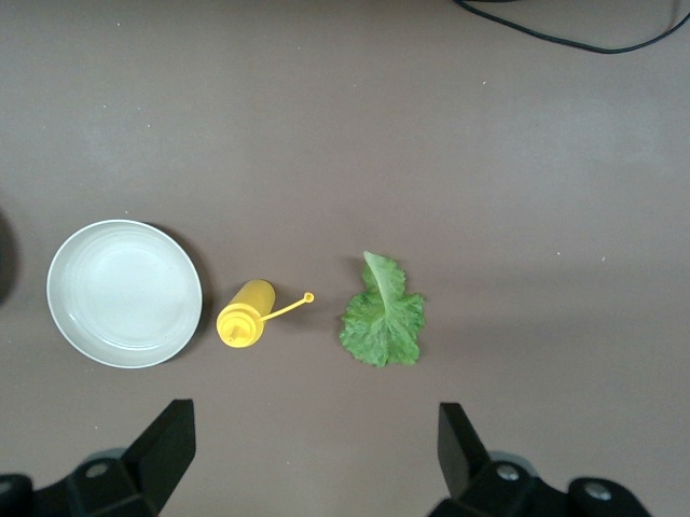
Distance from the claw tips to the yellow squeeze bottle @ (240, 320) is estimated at 10.6 inches.
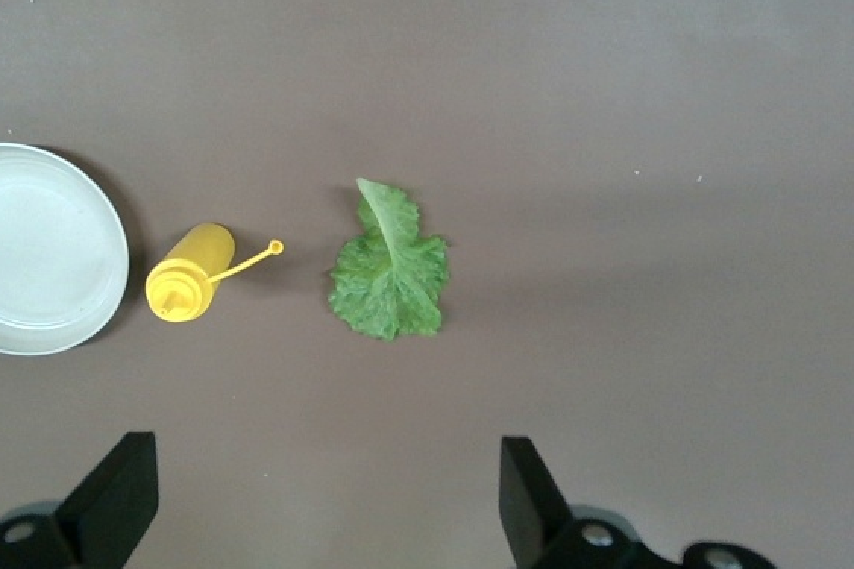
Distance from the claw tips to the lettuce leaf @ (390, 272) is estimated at 15.3 inches.
